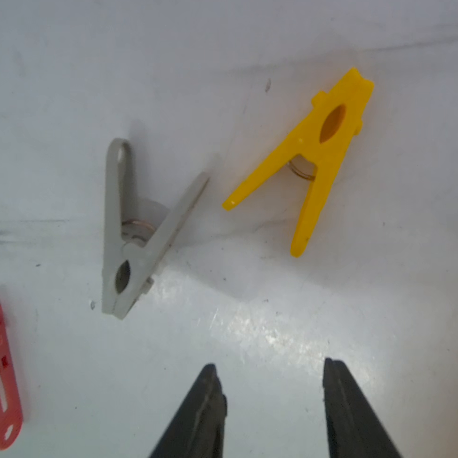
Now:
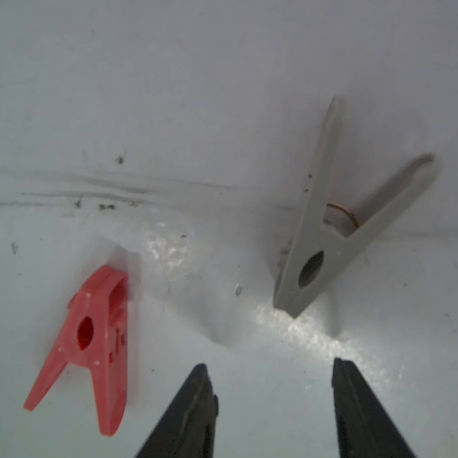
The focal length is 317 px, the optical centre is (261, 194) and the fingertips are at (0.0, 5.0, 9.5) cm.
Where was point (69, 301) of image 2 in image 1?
out of view
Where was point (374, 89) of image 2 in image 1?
[150, 126]
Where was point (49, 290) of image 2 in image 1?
out of view
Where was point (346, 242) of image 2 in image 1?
[143, 251]
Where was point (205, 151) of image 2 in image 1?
[38, 193]
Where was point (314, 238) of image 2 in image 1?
[117, 252]
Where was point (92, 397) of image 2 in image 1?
out of view
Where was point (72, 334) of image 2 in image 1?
out of view
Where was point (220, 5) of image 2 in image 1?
[23, 82]
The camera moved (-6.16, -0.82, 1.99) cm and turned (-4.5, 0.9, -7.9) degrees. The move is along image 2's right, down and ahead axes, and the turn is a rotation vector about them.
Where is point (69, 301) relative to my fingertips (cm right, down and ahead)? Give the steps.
Match in image 1: out of view, so can't triangulate
Depth ~ 9.3 cm
Right of the camera ~ -5.7 cm
Down from the camera ~ 3.0 cm
From the fingertips = (right, down, depth) - fingertips = (-5.7, 3.0, 9.3) - (0.0, 5.0, 9.5) = (-5.7, -2.0, -0.2) cm
Between the fingers? no
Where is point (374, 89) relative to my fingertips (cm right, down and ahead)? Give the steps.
Match in image 1: (150, 126)
Lens distortion: small
Without the rotation = (150, 126) rotated by (4.5, -0.9, 7.9) degrees = (154, 84)
Shift in x = 154 - 374 = -220 px
Pixels from centre = 154 - 261 = -107 px
Depth = (focal length * move right - pixels from centre * move ahead) / shift = (317 * (-6.16) - (-107) * 1.99) / (-220) = (-1952.72 - (-212.93)) / (-220) = -1739.79 / (-220) = 7.9 cm
Right of the camera = (x - centre x) * depth / focal length = (374 - 261) * 7.9 / 317 = 2.8 cm
Down from the camera = (y - centre y) * depth / focal length = (89 - 194) * 7.9 / 317 = -2.6 cm
From the fingertips = (right, down, depth) - fingertips = (2.8, -2.6, 7.9) - (0.0, 5.0, 9.5) = (2.8, -7.6, -1.6) cm
Between the fingers? no
